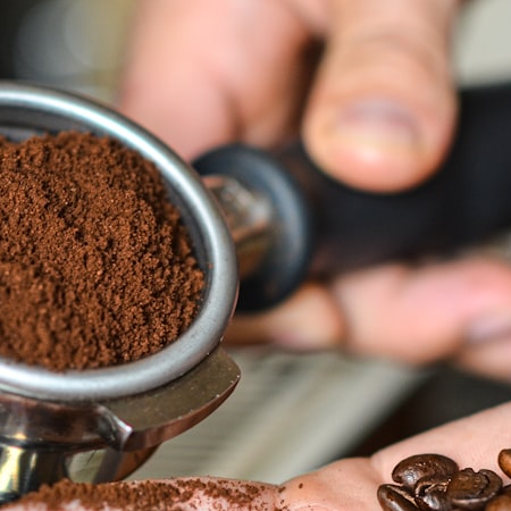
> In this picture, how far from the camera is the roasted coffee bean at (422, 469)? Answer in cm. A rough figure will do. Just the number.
27
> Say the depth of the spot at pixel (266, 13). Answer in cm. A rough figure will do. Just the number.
41
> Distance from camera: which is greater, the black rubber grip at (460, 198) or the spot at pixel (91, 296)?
black rubber grip at (460, 198)
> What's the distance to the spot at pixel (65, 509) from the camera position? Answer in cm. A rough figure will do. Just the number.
25
